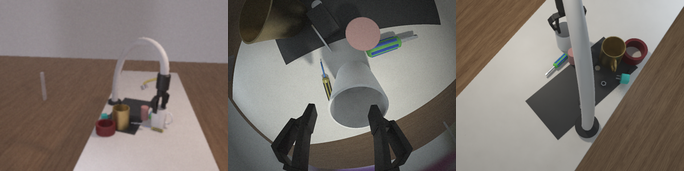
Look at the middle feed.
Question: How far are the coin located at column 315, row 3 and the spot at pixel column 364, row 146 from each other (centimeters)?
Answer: About 214.7 cm.

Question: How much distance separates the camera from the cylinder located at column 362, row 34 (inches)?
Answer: About 3.6 in.

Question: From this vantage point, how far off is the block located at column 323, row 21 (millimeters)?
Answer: About 123 mm.

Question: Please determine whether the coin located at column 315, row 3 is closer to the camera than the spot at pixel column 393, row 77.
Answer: Yes.

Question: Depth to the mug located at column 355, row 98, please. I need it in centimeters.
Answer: About 19.6 cm.

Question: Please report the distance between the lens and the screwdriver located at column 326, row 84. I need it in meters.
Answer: About 0.194 m.

